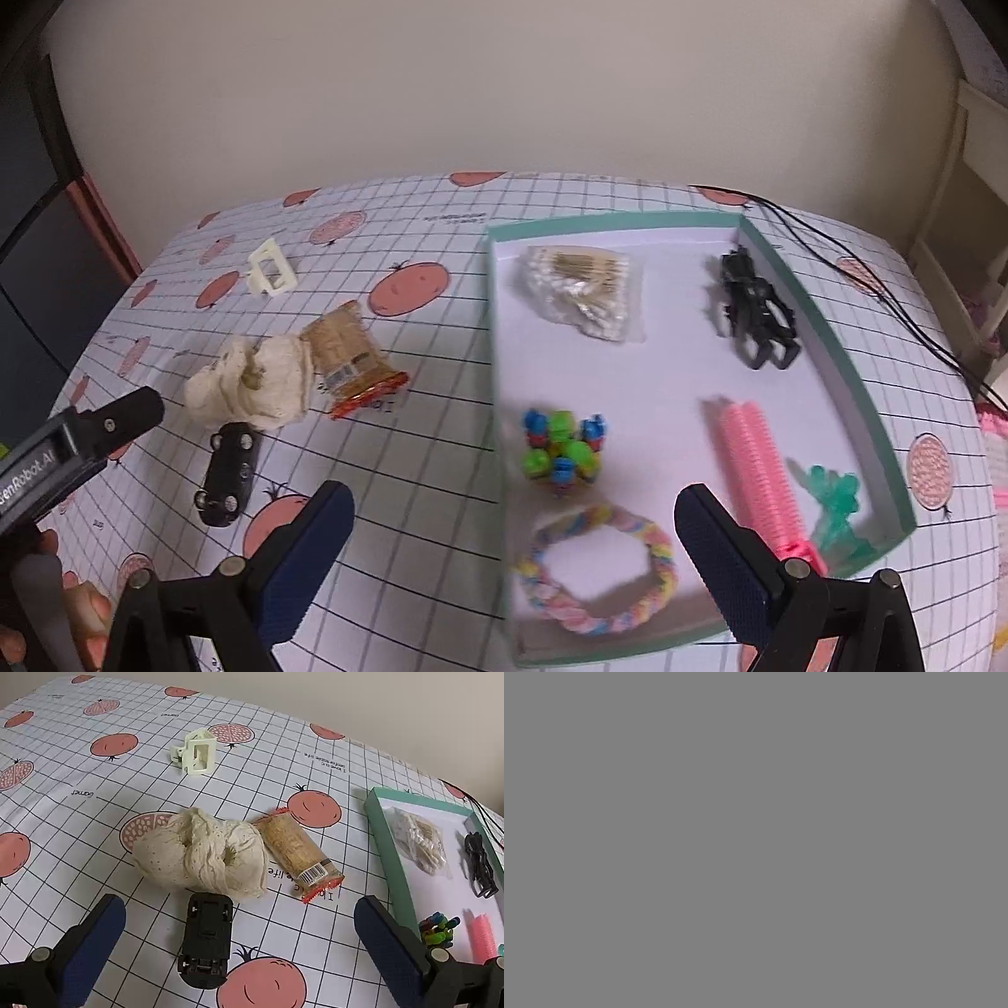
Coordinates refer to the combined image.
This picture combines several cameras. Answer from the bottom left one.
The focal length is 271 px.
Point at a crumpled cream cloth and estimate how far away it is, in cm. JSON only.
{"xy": [200, 854], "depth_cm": 19.9}
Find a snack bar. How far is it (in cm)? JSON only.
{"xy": [297, 856], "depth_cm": 23.3}
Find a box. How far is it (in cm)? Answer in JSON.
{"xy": [387, 852], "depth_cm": 26.0}
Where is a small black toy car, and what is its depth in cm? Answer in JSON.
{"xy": [206, 939], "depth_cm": 17.6}
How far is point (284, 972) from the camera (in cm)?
18.6
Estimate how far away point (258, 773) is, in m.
0.340
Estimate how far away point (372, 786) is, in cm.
36.1
